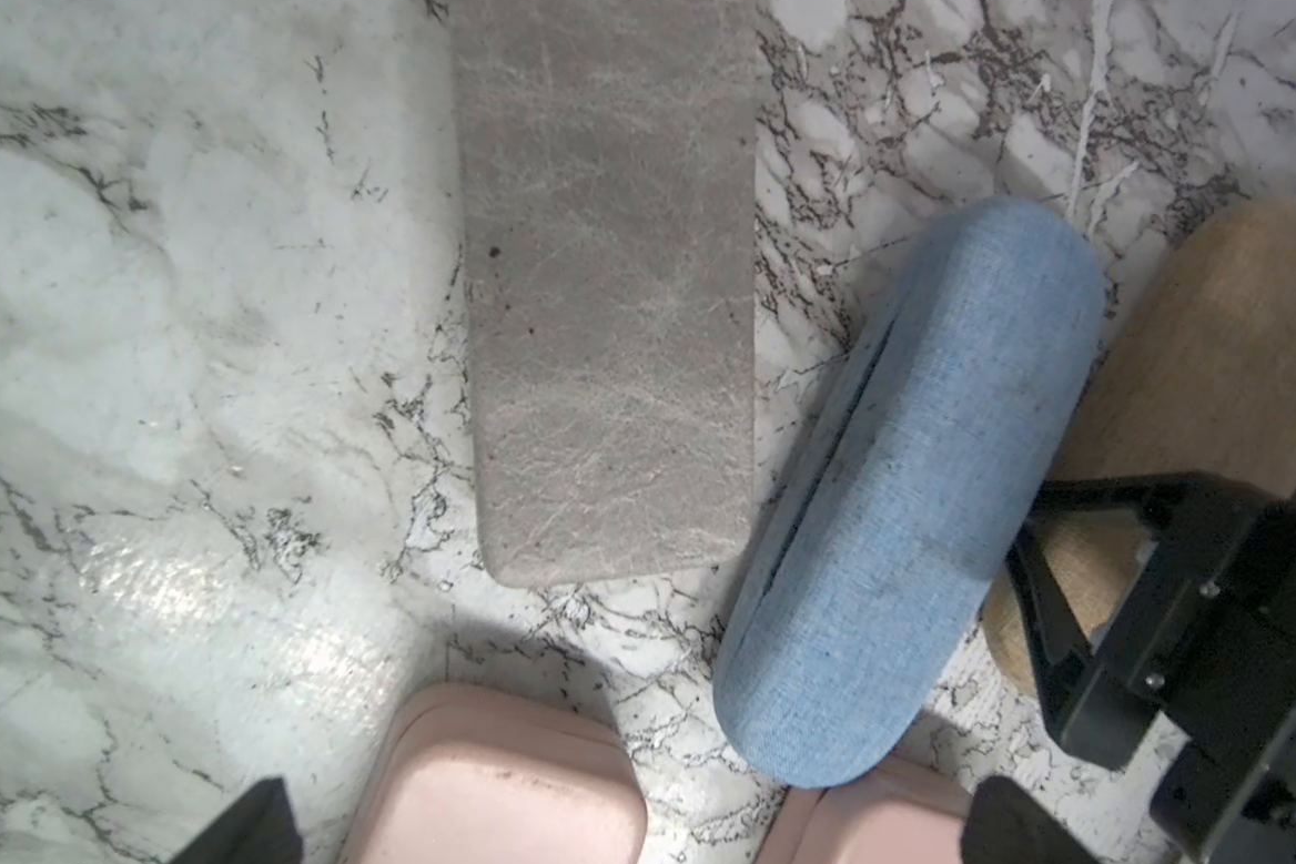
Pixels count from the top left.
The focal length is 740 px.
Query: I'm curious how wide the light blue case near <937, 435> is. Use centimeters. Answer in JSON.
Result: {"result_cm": 5.6}
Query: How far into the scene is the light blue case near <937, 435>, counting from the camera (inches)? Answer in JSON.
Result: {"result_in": 7.2}
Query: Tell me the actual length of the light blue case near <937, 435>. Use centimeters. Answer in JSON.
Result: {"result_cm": 15.2}
